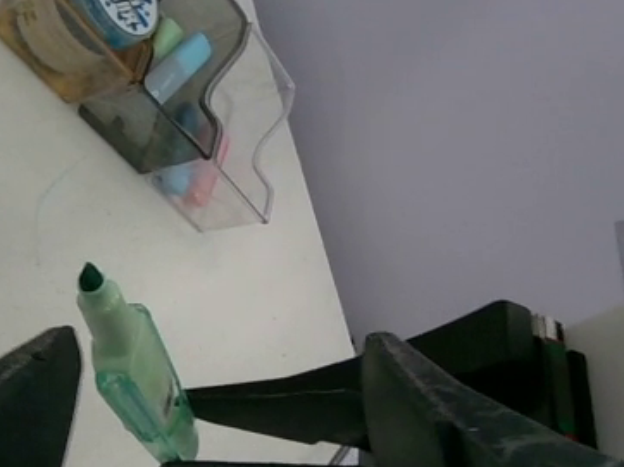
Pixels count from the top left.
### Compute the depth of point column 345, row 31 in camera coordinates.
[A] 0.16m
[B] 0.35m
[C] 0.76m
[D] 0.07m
C

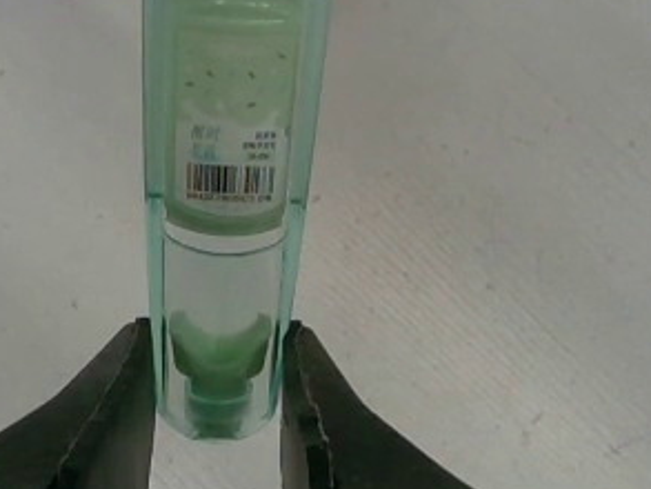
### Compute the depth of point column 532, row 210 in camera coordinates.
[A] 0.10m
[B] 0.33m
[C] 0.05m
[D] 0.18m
B

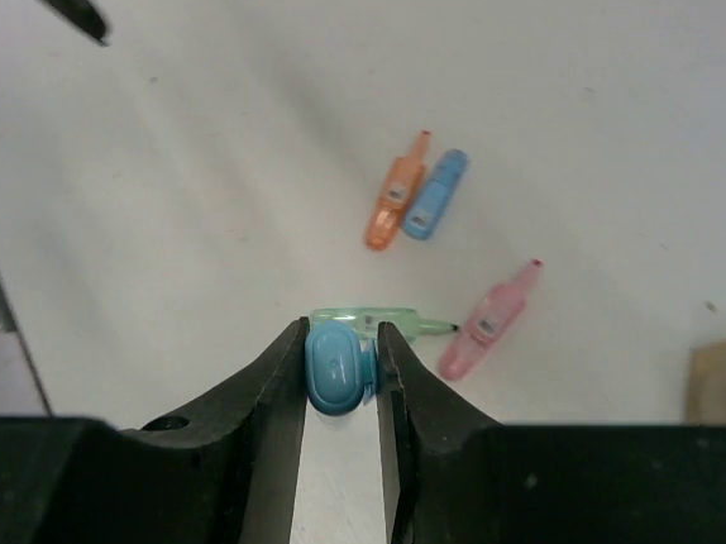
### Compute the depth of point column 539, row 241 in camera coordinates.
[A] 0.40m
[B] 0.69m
A

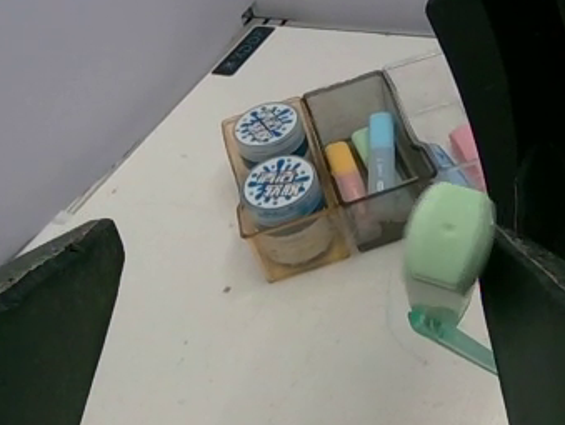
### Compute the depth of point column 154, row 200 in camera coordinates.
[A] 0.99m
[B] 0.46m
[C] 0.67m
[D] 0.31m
C

